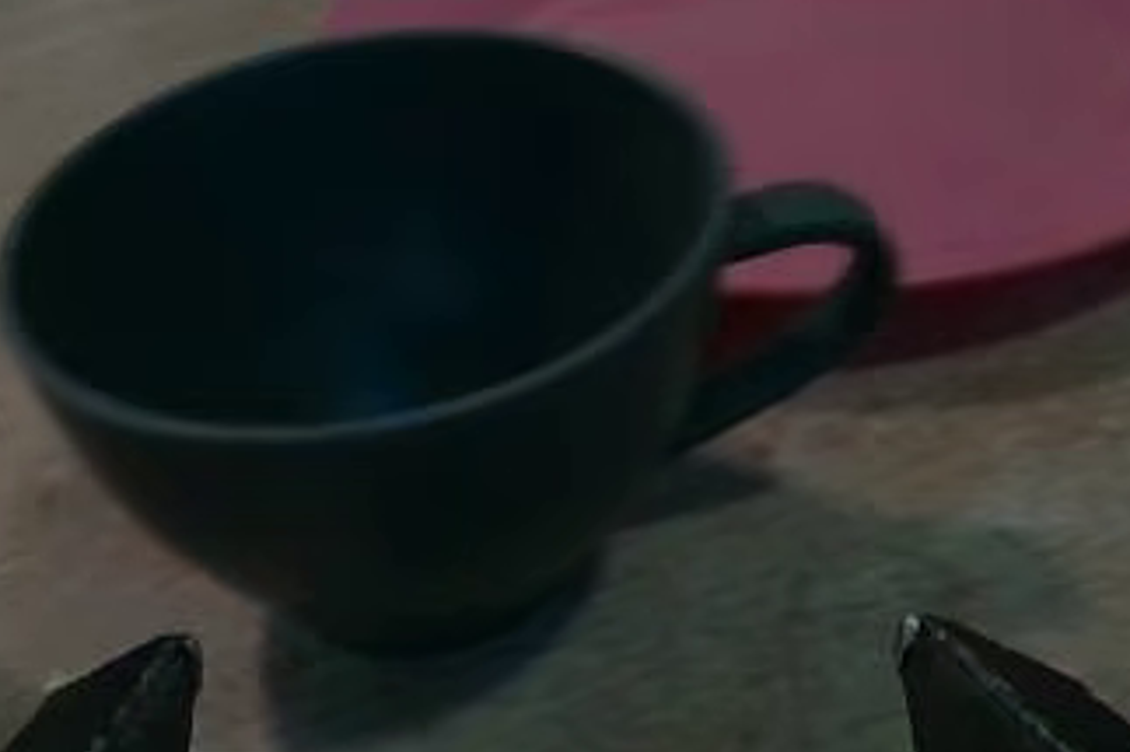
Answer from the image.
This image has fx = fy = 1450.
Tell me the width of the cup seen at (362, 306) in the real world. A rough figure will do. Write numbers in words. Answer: Nine centimetres.
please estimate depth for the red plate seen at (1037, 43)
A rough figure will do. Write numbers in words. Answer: Thirty-two centimetres.
